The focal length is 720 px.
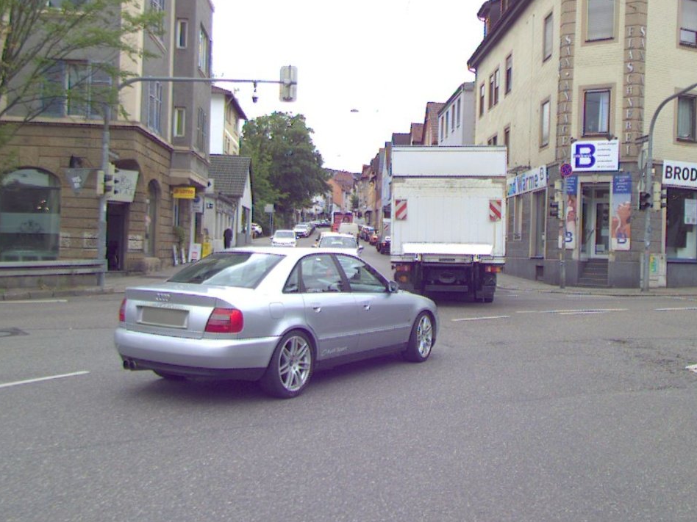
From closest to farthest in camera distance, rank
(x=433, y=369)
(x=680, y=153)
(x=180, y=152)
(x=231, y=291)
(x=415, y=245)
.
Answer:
(x=231, y=291)
(x=433, y=369)
(x=415, y=245)
(x=680, y=153)
(x=180, y=152)

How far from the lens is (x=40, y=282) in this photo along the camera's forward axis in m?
16.8

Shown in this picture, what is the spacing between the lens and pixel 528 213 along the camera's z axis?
28550mm

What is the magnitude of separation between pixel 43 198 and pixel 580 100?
20062mm

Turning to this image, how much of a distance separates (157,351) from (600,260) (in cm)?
2214

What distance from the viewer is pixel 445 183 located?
51.1 feet

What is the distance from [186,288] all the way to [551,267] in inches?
825

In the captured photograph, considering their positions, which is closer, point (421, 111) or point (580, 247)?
point (580, 247)

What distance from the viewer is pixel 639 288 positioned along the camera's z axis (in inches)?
850

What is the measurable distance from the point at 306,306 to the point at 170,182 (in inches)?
885

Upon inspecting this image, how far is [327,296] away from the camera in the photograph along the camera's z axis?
7234 mm

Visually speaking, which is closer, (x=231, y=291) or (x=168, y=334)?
(x=168, y=334)

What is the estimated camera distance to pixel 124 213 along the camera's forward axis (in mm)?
23772

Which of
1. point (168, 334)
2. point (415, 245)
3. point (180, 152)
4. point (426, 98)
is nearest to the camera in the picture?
point (168, 334)

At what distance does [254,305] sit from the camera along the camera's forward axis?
6446 millimetres

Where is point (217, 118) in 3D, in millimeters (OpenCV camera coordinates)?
(-10805, -11388, 60073)

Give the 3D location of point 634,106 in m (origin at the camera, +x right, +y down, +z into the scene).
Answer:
(9.60, -5.00, 23.96)

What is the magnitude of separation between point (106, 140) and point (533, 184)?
15.6m

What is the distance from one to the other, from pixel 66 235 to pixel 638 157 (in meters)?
18.0

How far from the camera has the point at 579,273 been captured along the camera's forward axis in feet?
81.8

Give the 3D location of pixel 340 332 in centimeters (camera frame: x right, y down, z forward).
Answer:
(-9, 71, 748)

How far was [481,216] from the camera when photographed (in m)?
15.5
